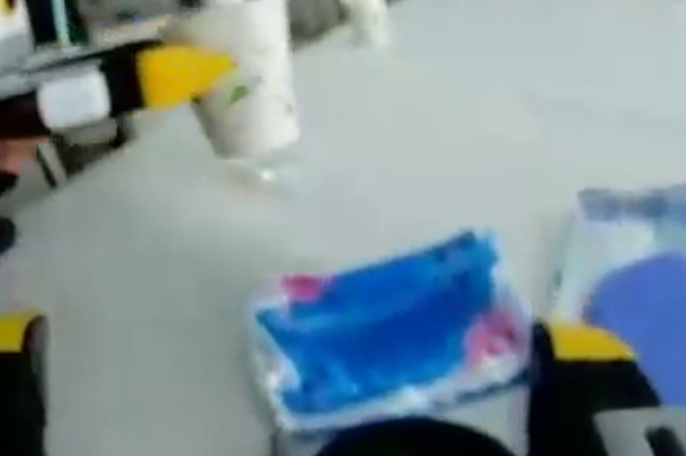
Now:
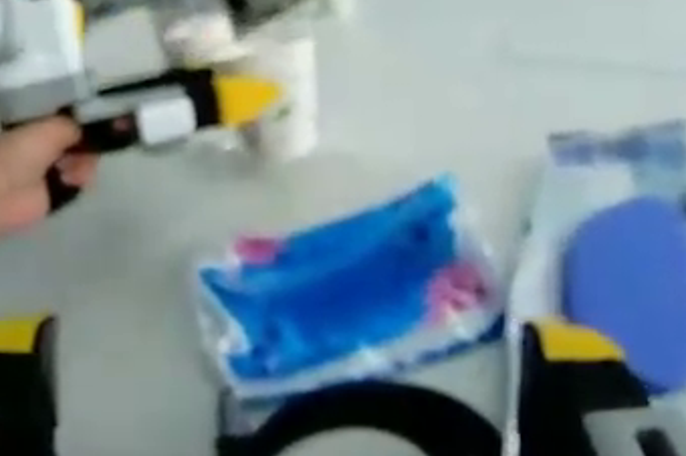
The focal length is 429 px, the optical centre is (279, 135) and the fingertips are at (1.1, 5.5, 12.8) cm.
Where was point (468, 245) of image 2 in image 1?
[506, 296]
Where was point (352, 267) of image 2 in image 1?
[396, 311]
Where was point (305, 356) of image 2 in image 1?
[351, 393]
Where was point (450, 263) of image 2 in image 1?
[487, 310]
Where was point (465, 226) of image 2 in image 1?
[504, 279]
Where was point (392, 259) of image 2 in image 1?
[433, 304]
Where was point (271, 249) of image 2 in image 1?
[317, 287]
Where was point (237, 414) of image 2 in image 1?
[288, 448]
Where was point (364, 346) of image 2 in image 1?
[406, 385]
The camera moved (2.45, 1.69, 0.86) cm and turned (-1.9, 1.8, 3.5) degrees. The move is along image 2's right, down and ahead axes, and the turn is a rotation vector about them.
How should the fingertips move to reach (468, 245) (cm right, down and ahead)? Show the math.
Match in image 1: (506, 296)
Lens distortion: too large to triangulate
Estimated depth ~ 18.8 cm
Right of the camera ~ 9.1 cm
Down from the camera ~ 5.3 cm
From the fingertips = (right, down, depth) - fingertips = (9.1, 5.3, 18.8) - (1.1, 5.5, 12.8) = (8.0, -0.2, 6.0) cm
Between the fingers? no
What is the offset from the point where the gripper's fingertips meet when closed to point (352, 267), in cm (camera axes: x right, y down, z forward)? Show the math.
Match in image 1: (396, 311)
Lens distortion: too large to triangulate
Estimated depth ~ 18.3 cm
Right of the camera ~ 3.2 cm
Down from the camera ~ 5.9 cm
From the fingertips = (right, down, depth) - fingertips = (3.2, 5.9, 18.3) - (1.1, 5.5, 12.8) = (2.1, 0.4, 5.5) cm
Between the fingers? no
